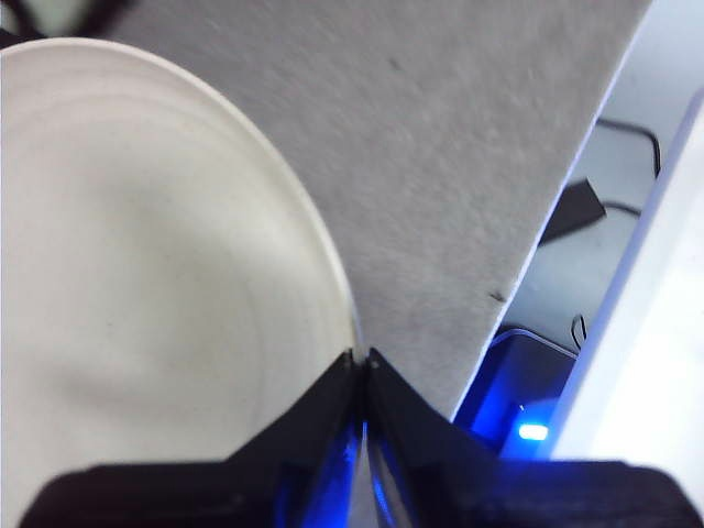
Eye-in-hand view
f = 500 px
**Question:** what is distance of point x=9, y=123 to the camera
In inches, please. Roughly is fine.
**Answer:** 6 in

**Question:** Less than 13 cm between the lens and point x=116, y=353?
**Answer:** no

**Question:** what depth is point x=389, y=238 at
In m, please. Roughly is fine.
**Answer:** 0.29 m

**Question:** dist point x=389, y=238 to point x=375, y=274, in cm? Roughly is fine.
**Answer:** 2 cm

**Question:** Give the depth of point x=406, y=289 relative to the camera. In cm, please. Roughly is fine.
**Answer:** 28 cm

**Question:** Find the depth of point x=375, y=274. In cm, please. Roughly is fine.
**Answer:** 28 cm

